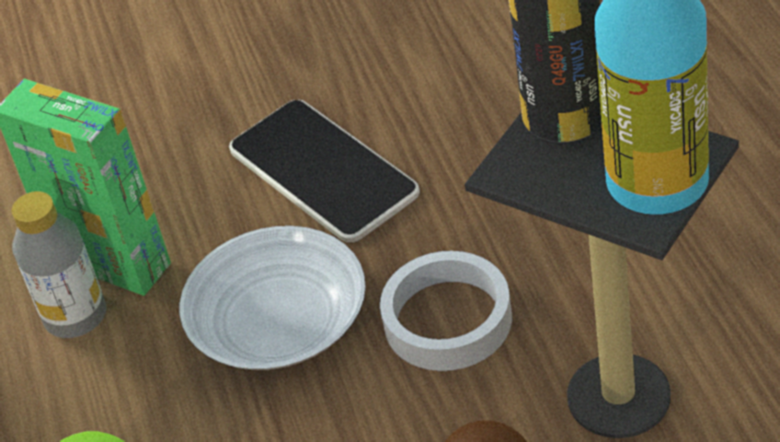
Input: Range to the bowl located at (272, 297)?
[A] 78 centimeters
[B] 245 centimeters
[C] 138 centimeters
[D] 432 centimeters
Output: [C]
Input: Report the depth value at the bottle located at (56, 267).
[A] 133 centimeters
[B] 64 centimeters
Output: [A]
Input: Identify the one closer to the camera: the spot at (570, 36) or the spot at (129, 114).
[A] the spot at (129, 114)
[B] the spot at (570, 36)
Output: [B]
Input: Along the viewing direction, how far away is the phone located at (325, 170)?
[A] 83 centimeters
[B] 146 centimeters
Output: [B]
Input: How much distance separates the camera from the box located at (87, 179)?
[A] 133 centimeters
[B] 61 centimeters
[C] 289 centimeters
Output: [A]
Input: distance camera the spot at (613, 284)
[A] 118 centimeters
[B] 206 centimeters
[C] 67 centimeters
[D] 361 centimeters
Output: [A]
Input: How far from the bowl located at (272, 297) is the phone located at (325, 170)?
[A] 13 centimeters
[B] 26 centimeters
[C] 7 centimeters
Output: [A]
